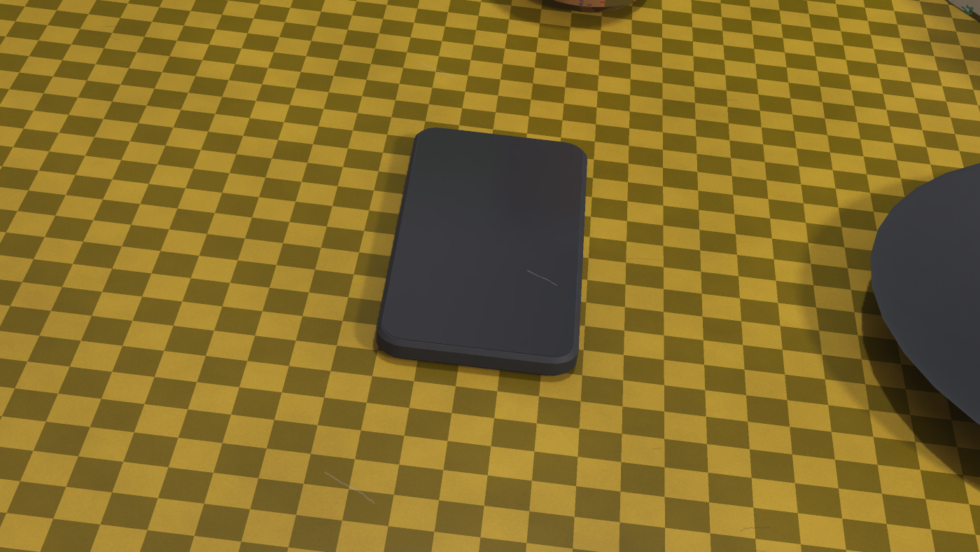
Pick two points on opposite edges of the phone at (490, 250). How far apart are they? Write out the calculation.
True size ~ 7.0 cm
Opposite edges: (394, 240), (582, 261)
Size in the image = sqrt((582 - 394)**2 + (261 - 240)**2) = 189 px
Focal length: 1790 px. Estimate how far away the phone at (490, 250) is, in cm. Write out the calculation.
Distance from the camera = focal length * true size / size in the image = 1790 * 7.0 / 189 = 66.3 cm
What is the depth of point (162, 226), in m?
0.670
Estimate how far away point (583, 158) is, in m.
0.722
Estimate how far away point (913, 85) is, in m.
0.816
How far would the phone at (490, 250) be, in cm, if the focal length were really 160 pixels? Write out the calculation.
Distance from the camera = focal length * true size / size in the image = 160 * 7.0 / 189 = 5.9 cm
